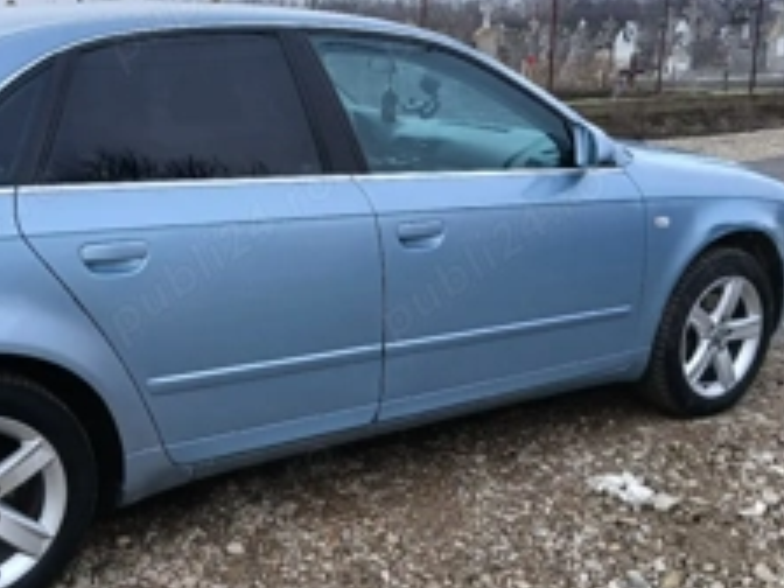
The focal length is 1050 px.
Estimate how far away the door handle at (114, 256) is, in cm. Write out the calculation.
Endpoints: (80, 258), (147, 256)
Real size ≈ 15.4 cm
Size in pixels = √((147 - 80)² + (258 - 256)²) = 67 px
Depth = focal length · real size / size in pixels = 1050 · 15.4 / 67 = 241.3 cm
